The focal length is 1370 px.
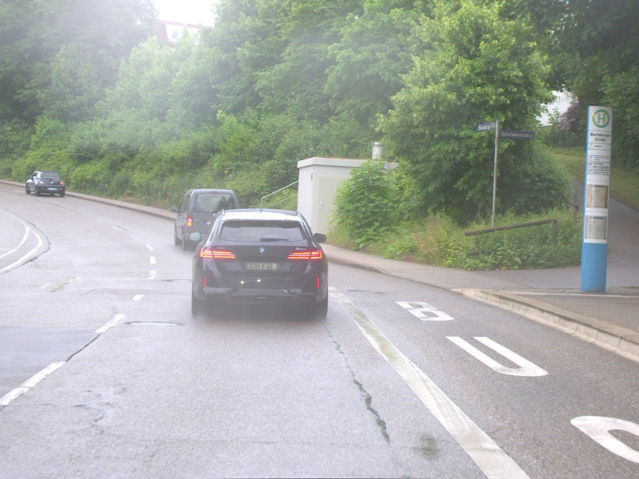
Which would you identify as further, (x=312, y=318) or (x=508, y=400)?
(x=312, y=318)

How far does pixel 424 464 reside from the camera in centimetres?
845

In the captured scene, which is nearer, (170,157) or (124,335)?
(124,335)

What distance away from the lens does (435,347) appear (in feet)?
52.2

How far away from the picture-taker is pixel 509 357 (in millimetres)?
14820

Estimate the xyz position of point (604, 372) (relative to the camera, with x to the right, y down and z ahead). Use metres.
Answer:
(2.83, 1.31, 13.61)

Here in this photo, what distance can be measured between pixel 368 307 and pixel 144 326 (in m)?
5.18

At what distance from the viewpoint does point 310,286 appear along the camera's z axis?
703 inches

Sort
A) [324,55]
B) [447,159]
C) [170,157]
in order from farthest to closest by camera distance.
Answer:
[170,157] > [324,55] > [447,159]

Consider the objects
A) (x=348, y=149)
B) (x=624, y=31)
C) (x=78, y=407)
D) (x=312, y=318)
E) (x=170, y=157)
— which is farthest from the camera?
(x=170, y=157)

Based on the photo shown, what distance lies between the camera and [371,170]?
159 ft

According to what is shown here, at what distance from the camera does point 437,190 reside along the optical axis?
3741cm

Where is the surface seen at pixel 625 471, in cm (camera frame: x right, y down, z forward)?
(187, 141, 840)

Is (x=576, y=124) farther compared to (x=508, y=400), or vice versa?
(x=576, y=124)

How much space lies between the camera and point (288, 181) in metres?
56.8

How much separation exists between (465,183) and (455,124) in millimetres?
2014

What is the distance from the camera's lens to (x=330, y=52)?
212ft

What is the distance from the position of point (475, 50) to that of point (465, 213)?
4706 mm

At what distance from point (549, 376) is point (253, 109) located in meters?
62.2

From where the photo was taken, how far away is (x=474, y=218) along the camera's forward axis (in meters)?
38.5

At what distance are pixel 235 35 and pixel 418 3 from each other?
19488 millimetres

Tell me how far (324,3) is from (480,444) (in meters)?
55.0

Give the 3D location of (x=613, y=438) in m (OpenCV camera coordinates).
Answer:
(2.05, 1.38, 9.56)
